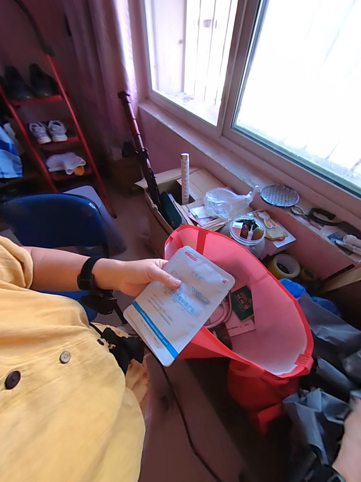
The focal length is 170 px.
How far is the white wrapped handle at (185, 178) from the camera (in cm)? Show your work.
Opposite edges: (184, 152), (185, 204)
True size ≈ 24.1 cm
Apparent size = √((185 − 184)² + (204 − 152)²) = 52 px
Depth = focal length × true size / apparent size = 170 × 24.1 / 52 = 78.8 cm
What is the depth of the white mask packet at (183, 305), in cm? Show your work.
Opposite edges: (213, 263), (146, 345)
True size ≈ 18.3 cm
Apparent size = √((213 − 146)² + (345 − 263)²) = 106 px
Depth = focal length × true size / apparent size = 170 × 18.3 / 106 = 29.3 cm
